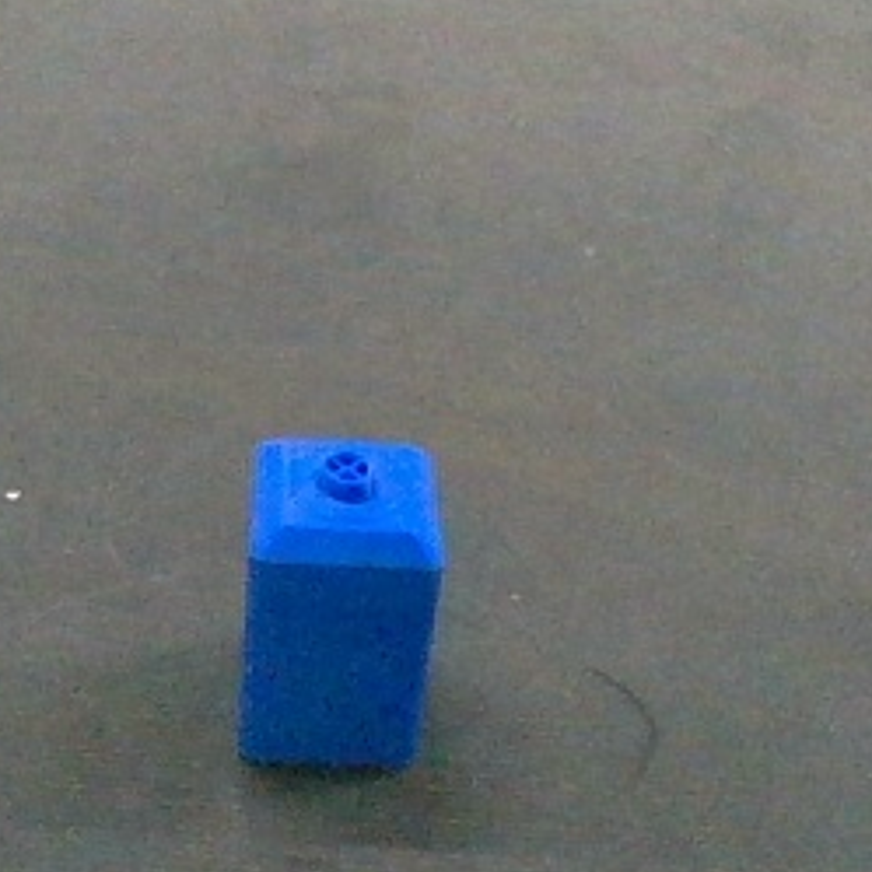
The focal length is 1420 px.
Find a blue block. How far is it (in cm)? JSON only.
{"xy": [348, 537], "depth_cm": 32.3}
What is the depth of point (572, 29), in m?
0.866
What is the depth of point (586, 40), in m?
0.854
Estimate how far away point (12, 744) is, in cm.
35.5
